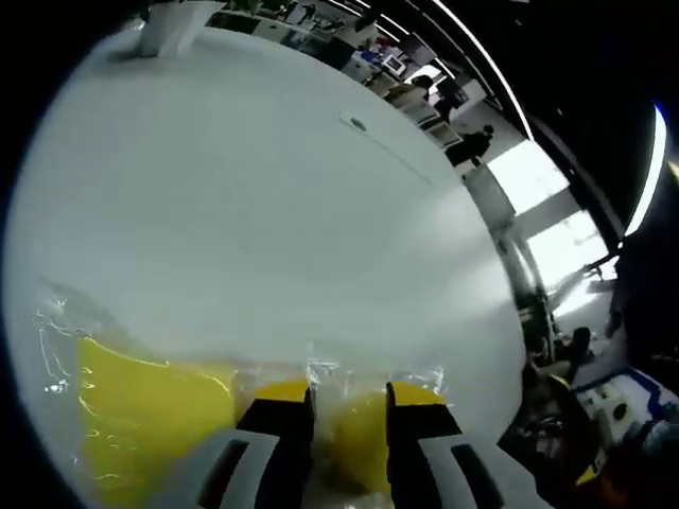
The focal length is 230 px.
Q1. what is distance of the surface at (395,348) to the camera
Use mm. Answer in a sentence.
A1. The camera is 186 mm from the surface at (395,348).

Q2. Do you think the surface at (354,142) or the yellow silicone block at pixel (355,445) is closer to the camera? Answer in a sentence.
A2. It's the yellow silicone block at pixel (355,445).

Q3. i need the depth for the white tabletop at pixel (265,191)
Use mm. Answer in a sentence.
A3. The white tabletop at pixel (265,191) sits about 165 mm away.

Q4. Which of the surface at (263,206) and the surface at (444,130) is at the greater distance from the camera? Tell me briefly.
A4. The surface at (444,130), by depth.

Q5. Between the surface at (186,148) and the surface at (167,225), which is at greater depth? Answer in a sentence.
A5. That would be the surface at (186,148).

